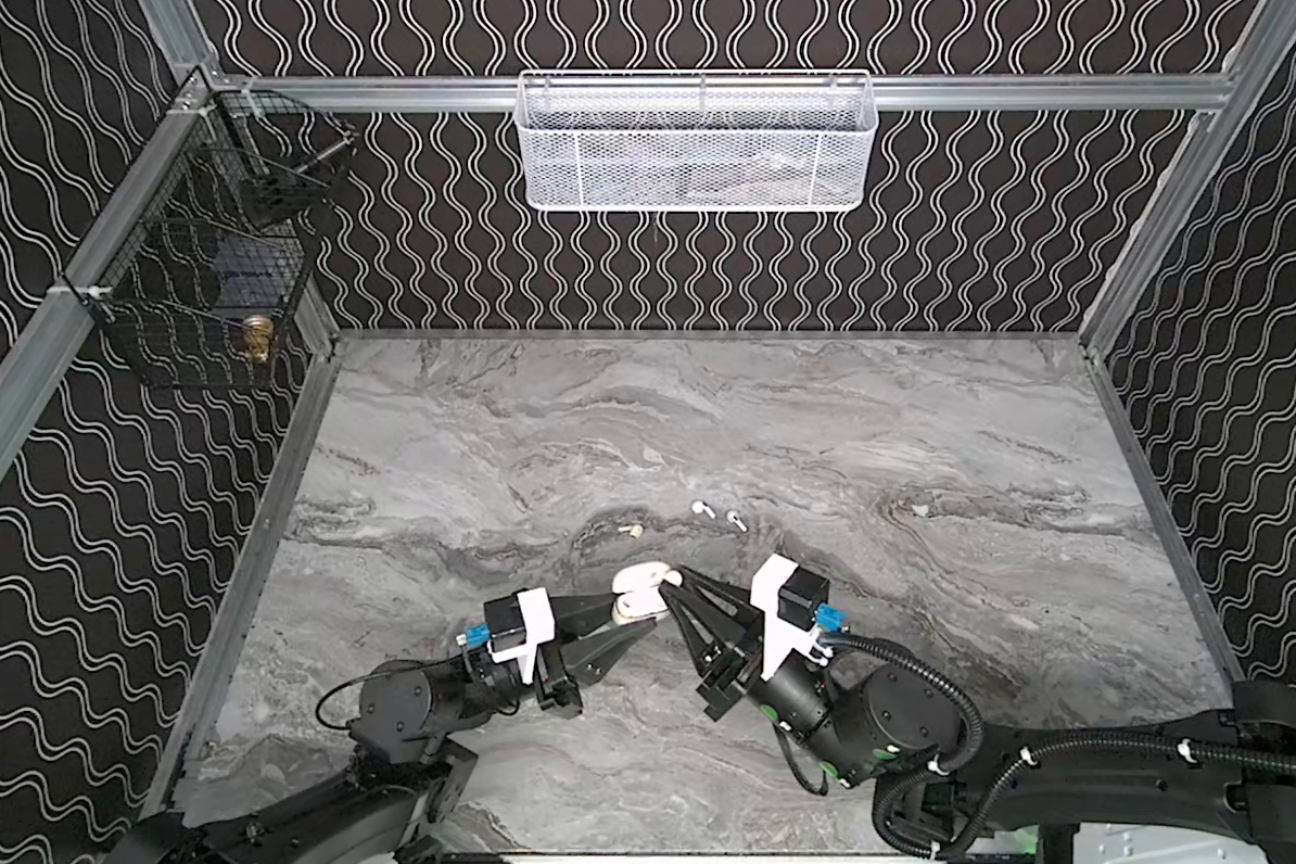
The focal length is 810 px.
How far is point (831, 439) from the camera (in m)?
1.116
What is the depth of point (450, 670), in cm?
63.5
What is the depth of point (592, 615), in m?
0.662
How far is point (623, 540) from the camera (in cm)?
101.0
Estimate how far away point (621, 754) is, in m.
0.850
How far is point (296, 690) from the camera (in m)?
0.897
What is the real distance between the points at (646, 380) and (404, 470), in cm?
35.8
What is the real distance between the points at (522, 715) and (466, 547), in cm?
22.7
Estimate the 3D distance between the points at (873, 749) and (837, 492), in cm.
54.5
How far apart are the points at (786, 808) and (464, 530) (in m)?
0.494
